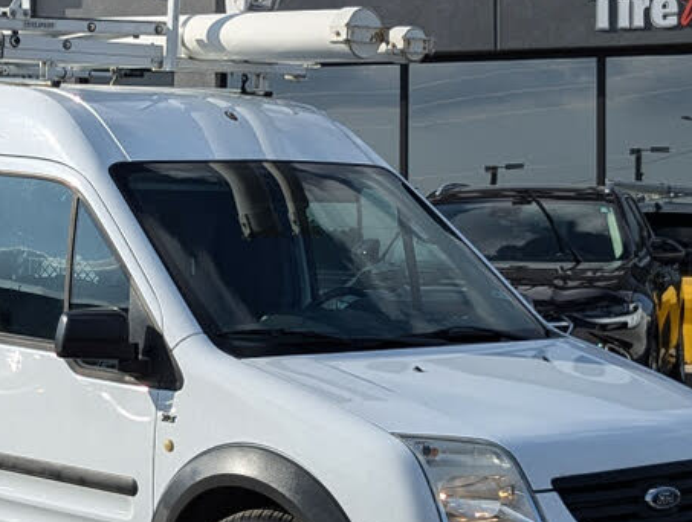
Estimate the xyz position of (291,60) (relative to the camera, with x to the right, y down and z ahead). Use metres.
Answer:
(-0.25, -0.93, 7.82)

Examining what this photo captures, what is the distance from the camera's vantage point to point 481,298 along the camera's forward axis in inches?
234

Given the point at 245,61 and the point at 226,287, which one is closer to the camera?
the point at 226,287

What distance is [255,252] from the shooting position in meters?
5.54

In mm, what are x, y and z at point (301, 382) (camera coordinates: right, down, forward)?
(-128, 349, 4890)

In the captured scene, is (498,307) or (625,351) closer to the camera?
(498,307)

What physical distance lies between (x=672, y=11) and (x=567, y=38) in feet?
3.27

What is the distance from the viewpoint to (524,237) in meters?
11.7

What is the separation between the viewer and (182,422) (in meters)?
5.04

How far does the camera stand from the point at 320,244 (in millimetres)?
5712

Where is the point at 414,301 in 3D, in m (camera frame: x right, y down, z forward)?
(0.23, 0.13, 5.68)

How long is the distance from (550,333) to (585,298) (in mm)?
4761

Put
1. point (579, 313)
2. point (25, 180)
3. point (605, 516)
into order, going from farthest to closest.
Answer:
point (579, 313) → point (25, 180) → point (605, 516)

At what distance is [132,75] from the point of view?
346 inches

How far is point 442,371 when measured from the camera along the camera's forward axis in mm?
5091

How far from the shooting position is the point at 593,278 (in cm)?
1089

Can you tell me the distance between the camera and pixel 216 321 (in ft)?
17.1

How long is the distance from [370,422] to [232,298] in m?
0.86

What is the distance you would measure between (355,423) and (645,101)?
11.9 metres

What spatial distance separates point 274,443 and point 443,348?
824 mm

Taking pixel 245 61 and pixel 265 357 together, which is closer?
pixel 265 357

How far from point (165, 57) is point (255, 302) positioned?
6.88 ft

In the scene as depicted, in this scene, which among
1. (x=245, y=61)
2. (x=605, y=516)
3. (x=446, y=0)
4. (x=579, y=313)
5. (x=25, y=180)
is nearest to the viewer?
(x=605, y=516)
